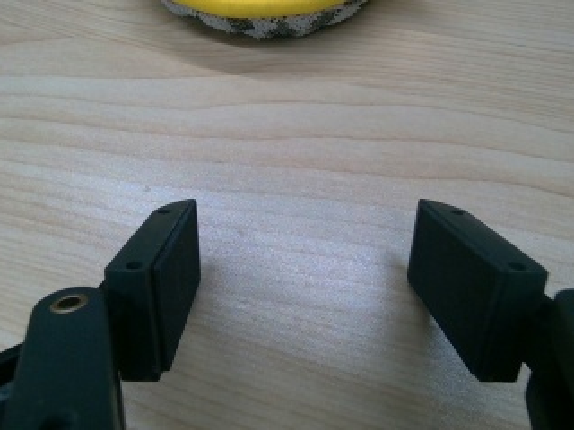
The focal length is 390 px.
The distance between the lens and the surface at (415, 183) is 12.6 centimeters.
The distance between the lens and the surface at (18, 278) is 10.8 centimeters.
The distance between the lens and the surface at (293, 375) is 9.8 centimeters.
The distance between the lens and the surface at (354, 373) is 9.8 centimeters.
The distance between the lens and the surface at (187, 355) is 9.9 centimeters.
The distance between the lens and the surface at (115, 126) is 13.4 centimeters.
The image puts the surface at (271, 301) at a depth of 10.6 centimeters.
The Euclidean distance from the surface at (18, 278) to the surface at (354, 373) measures 9.6 centimeters.
